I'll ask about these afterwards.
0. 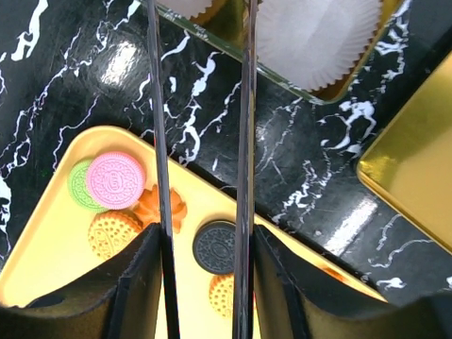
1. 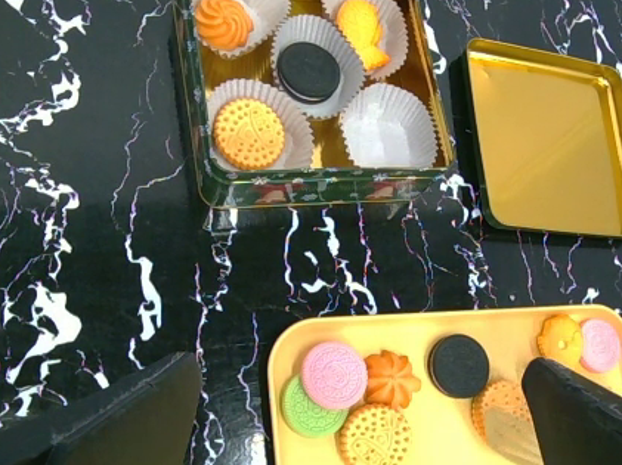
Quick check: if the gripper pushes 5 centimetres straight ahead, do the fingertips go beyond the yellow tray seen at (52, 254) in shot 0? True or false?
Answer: False.
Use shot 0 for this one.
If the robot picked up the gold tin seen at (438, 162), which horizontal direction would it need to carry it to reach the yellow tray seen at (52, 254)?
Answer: left
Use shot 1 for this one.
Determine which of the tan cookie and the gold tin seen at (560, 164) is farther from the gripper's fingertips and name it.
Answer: gold tin
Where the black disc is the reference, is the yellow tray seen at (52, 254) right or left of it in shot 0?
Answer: left
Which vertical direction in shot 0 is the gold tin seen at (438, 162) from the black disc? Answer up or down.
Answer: up
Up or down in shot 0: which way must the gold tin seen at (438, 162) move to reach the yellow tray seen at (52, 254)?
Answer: down
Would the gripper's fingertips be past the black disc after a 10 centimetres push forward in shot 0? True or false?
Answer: True.
